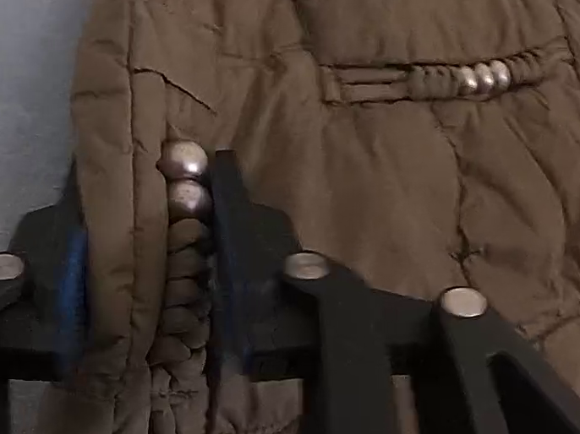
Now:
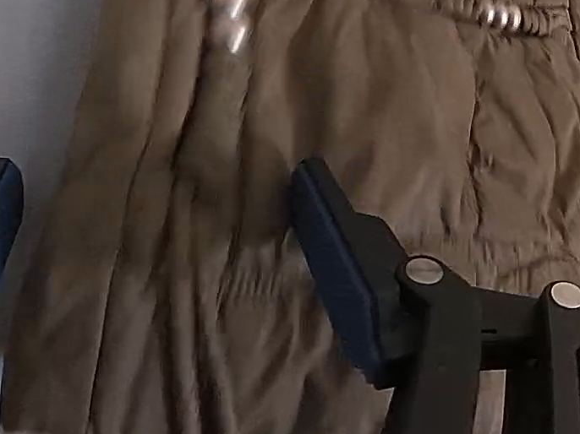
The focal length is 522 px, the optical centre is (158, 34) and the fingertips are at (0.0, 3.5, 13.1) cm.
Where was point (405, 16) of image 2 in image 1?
[367, 120]
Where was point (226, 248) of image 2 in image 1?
[203, 412]
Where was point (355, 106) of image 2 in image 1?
[323, 237]
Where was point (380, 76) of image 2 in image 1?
[346, 195]
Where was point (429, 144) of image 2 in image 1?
[407, 254]
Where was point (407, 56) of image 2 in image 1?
[373, 165]
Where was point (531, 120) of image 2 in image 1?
[526, 186]
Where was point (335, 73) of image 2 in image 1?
[296, 206]
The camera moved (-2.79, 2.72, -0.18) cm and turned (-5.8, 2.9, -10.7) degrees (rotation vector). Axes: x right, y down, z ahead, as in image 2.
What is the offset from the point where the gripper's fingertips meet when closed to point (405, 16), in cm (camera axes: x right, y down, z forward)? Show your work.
In image 1: (367, 120)
Lens distortion: too large to triangulate
Depth: about 15.7 cm
Right of the camera: about 8.1 cm
Down from the camera: about -0.6 cm
Offset = (right, down, depth) - fingertips = (8.1, -0.6, 15.7) - (0.0, 3.5, 13.1) = (8.1, -4.1, 2.6) cm
Between the fingers? no
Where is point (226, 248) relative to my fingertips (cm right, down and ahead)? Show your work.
In image 1: (203, 412)
Lens distortion: too large to triangulate
Depth: about 12.0 cm
Right of the camera: about 1.7 cm
Down from the camera: about 5.3 cm
Offset = (right, down, depth) - fingertips = (1.7, 5.3, 12.0) - (0.0, 3.5, 13.1) = (1.7, 1.8, -1.1) cm
Between the fingers? maybe
